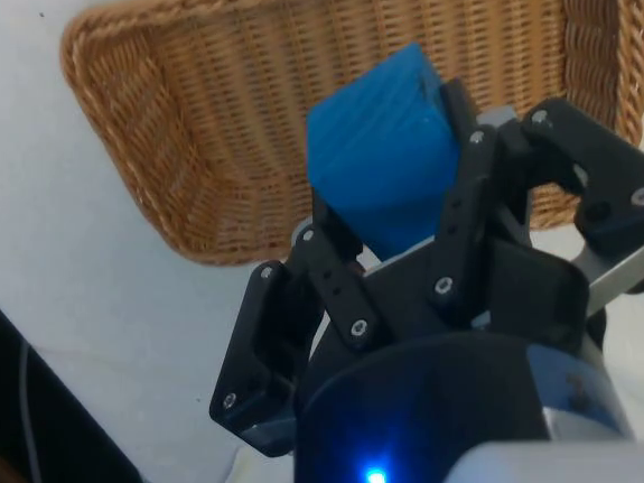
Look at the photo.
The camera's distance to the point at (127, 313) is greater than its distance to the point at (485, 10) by 21.2 cm.
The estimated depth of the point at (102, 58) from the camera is 37.3 cm.
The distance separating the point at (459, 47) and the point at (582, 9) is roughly 6.8 cm.
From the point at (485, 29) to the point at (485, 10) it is 1.1 cm.
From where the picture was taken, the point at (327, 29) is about 39.6 cm away.
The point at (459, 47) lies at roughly 40.0 cm from the camera.
